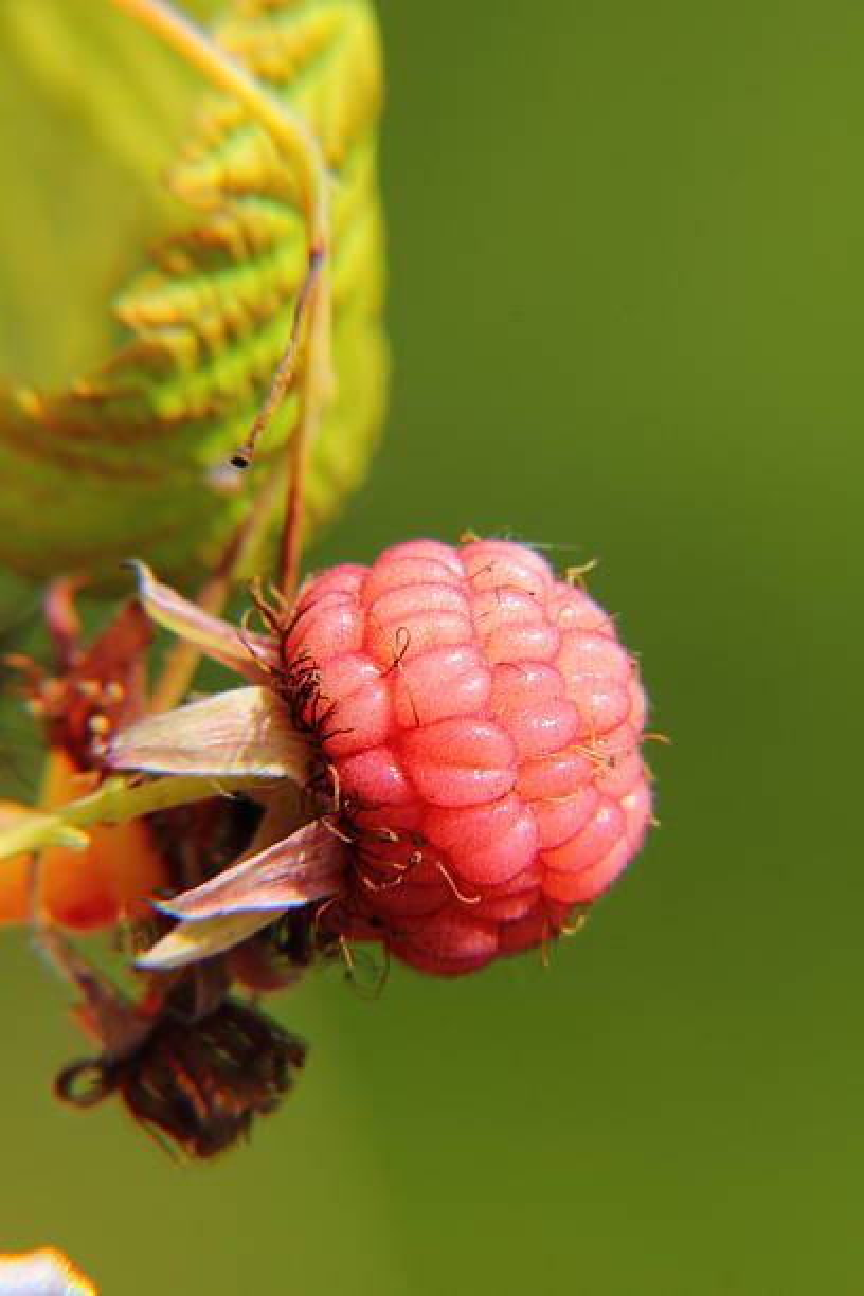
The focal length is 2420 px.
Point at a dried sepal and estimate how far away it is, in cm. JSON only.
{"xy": [250, 896], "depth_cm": 9.8}
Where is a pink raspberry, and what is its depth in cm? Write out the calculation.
Location: (471, 748)
Edge pixels: (428, 541), (513, 951)
Size in pixels = sqrt((513 - 428)^2 + (951 - 541)^2) = 419 px
True size ≈ 1.8 cm
Distance = focal length * true size / size in pixels = 2420 * 1.8 / 419 = 10.4 cm
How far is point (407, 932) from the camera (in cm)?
10.3
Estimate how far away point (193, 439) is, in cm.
13.1
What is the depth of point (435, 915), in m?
0.10
